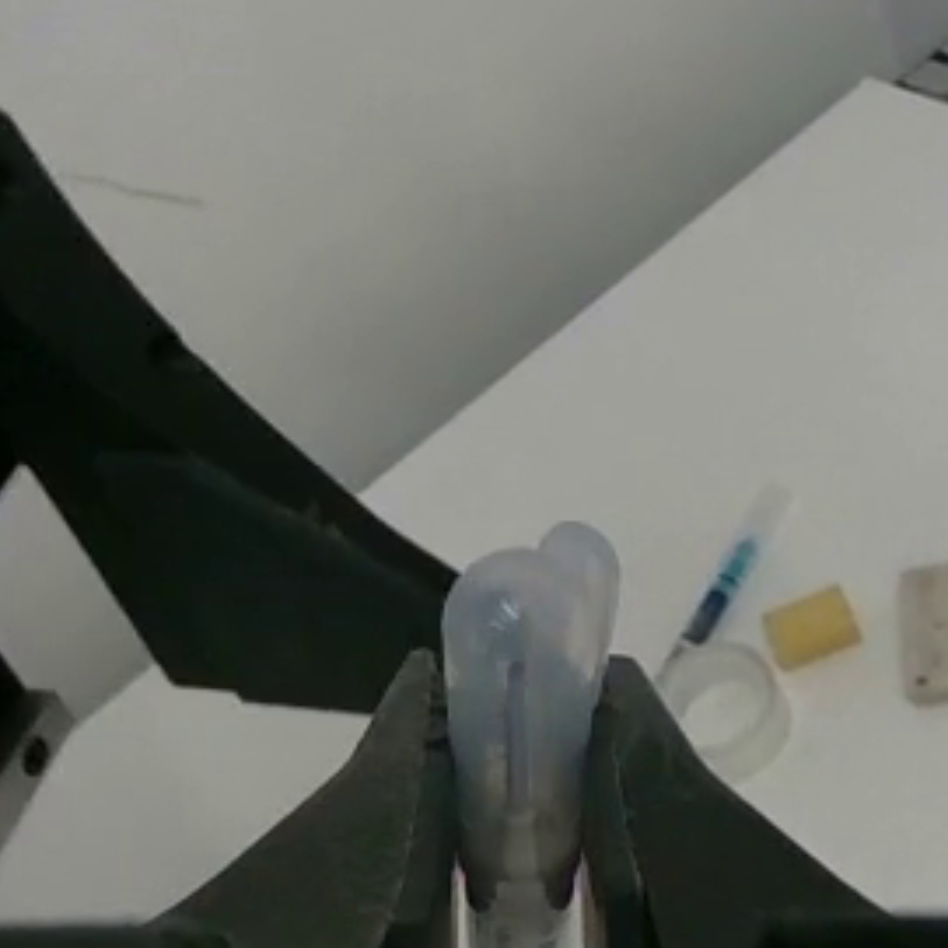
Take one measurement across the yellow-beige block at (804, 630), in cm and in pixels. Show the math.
Physical size: about 3.2 cm
Opposite edges: (771, 644), (853, 611)
Apparent size = sqrt((853 - 771)^2 + (644 - 611)^2) = 88 px
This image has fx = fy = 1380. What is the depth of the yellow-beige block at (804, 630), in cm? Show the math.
Depth = focal length * physical size / apparent size = 1380 * 3.2 / 88 = 50.2 cm
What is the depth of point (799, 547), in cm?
55.6
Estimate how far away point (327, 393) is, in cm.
77.2
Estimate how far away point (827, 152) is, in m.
0.72
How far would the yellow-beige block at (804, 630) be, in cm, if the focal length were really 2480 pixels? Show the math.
Depth = focal length * physical size / apparent size = 2480 * 3.2 / 88 = 90.2 cm
